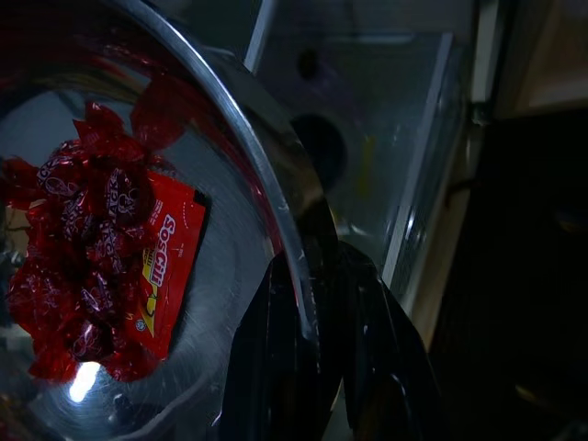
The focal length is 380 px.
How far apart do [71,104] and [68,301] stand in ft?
0.27

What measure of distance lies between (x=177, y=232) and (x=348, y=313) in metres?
0.09

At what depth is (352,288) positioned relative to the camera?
7.6cm

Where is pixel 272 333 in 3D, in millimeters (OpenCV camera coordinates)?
(-5, 21, 69)

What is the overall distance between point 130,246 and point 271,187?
99 millimetres

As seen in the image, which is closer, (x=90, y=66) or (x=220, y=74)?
(x=220, y=74)

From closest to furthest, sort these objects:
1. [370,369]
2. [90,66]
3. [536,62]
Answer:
[370,369]
[90,66]
[536,62]

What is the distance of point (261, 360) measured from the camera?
2.57 inches

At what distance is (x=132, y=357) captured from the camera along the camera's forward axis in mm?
157

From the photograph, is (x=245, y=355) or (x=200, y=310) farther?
(x=200, y=310)

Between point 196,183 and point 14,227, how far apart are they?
0.10 meters

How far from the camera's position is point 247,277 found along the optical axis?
13.2 centimetres

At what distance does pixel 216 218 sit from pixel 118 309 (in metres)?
0.06

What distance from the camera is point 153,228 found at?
0.471 ft

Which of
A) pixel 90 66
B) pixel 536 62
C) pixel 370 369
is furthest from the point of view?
pixel 536 62

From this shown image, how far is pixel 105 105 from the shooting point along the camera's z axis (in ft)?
0.46

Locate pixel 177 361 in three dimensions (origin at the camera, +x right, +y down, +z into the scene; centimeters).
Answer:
(-4.8, 5.7, 15.0)

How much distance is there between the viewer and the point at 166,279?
14.5 centimetres

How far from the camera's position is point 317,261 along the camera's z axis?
7.5cm

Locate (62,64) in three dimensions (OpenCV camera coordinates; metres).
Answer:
(-0.083, -0.054, 0.131)

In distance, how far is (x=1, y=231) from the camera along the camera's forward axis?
0.17 metres

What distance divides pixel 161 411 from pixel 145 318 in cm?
4.0
